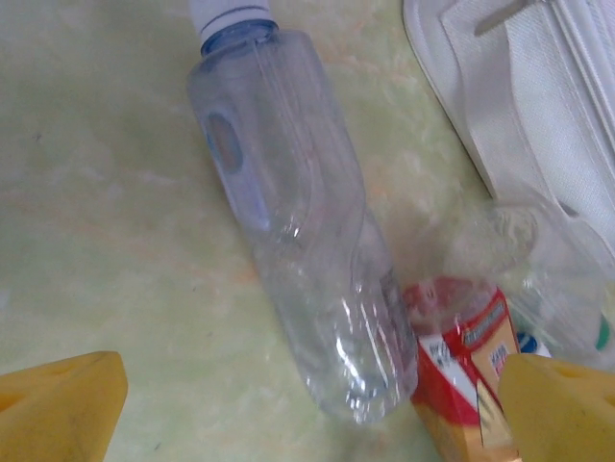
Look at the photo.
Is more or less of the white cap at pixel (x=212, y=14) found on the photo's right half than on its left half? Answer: less
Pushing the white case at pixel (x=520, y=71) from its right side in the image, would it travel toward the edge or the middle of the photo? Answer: the middle
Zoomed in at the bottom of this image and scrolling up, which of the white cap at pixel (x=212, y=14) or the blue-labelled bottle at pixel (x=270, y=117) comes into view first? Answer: the blue-labelled bottle
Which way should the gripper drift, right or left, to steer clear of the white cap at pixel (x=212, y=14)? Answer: right
